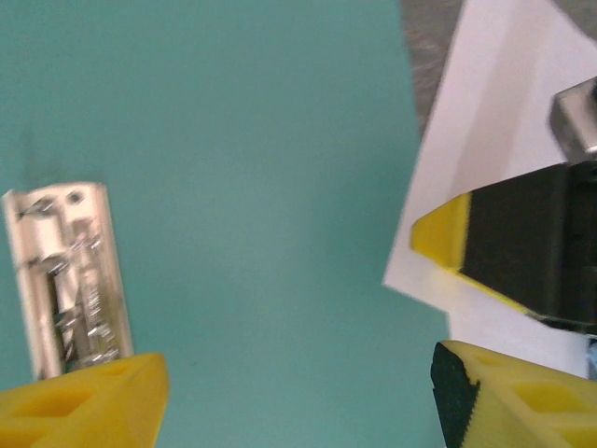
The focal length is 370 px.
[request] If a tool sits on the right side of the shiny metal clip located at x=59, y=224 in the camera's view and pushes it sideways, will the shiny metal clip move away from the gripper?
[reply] yes
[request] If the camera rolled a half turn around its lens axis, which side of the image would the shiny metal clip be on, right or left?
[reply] right
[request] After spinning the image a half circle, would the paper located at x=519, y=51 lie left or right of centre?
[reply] left
